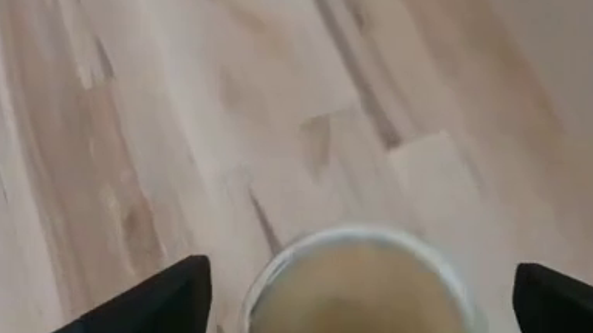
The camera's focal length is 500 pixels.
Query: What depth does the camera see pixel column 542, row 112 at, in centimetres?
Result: 24.8 centimetres
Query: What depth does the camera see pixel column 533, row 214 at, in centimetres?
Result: 23.1 centimetres
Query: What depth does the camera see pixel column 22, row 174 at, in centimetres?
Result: 26.4 centimetres
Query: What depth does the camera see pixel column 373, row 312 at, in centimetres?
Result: 12.0 centimetres
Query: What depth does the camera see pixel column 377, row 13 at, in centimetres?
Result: 27.7 centimetres
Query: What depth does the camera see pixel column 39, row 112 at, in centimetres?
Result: 27.6 centimetres
